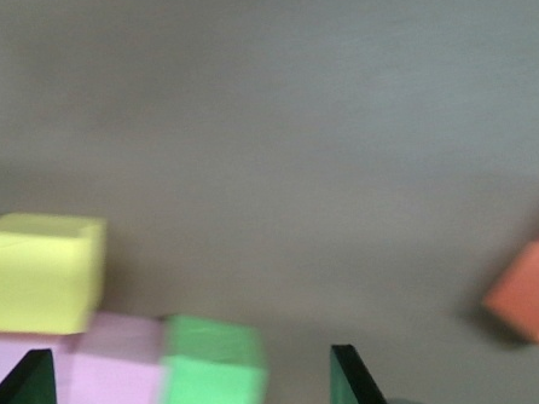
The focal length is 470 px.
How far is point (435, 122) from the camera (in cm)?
33.8
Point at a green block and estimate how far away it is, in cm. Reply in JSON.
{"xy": [213, 361], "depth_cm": 28.7}
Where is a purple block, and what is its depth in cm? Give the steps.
Location: (116, 380)
Endpoints: (71, 376), (160, 388)
Span in the image = sqrt((160 - 71)**2 + (388 - 376)**2) = 90 px
Actual span ~ 5.3 cm
Depth = focal length * actual span / span in the image = 470 * 5.3 / 90 = 27.7 cm
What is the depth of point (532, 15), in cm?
33.2
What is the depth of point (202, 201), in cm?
33.4
